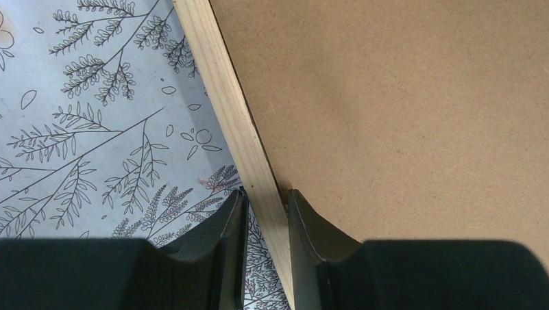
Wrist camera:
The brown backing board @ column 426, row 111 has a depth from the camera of 15 cm.
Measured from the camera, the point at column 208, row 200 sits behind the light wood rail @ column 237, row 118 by 2 cm.
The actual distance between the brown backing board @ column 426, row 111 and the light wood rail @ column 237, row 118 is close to 10 cm.
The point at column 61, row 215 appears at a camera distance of 15 cm.
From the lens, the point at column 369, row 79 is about 15 cm away.
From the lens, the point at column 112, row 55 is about 14 cm away.
